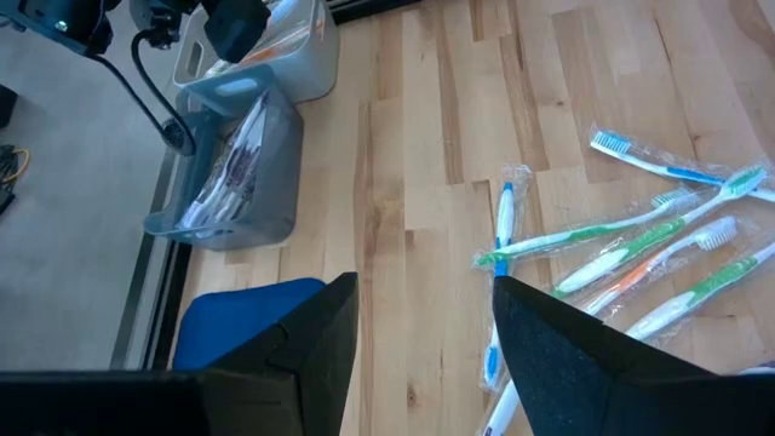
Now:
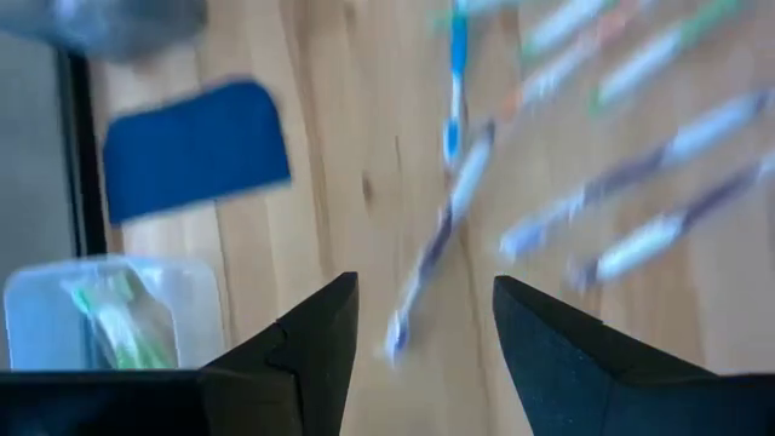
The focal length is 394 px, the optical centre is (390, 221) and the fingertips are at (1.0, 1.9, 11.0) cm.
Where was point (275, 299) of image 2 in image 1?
out of view
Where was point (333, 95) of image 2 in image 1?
[389, 304]
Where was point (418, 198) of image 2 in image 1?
[457, 409]
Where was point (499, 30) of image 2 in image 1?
[534, 271]
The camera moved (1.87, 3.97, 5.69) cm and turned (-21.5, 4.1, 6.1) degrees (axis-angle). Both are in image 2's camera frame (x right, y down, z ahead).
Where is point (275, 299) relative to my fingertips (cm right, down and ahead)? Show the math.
Match in image 1: out of view, so can't triangulate
Depth ≈ 33.3 cm
Right of the camera = (x − centre x) × depth ÷ focal length = (275 − 390) × 33.3 ÷ 394 = -9.7 cm
Down from the camera = (y − centre y) × depth ÷ focal length = (299 − 221) × 33.3 ÷ 394 = 6.6 cm
From the fingertips = (right, down, depth) − fingertips = (-9.7, 6.6, 33.3) − (1.0, 1.9, 11.0) = (-10.7, 4.7, 22.3) cm
Between the fingers? no
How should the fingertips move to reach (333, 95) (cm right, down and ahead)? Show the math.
Match in image 1: (389, 304)
Lens distortion: small
Corrected for the turn = (389, 304) rotated by (21.5, -4.1, -6.1) degrees = (361, 156)
Disparity in y = 156 − 95 = 61 px
Pixels from centre = 156 − 221 = -65 px
Depth = (focal length × move down − pixels from centre × move ahead) ÷ disparity = (394 × 3.97 − (-65) × 5.69) ÷ 61 = (1564.18 − (-369.85)) ÷ 61 = 1934.03 ÷ 61 = 31.7 cm
Right of the camera = (x − centre x) × depth ÷ focal length = (333 − 390) × 31.7 ÷ 394 = -4.6 cm
Down from the camera = (y − centre y) × depth ÷ focal length = (95 − 221) × 31.7 ÷ 394 = -10.1 cm
From the fingertips = (right, down, depth) − fingertips = (-4.6, -10.1, 31.7) − (1.0, 1.9, 11.0) = (-5.6, -12.0, 20.7) cm
Between the fingers? no
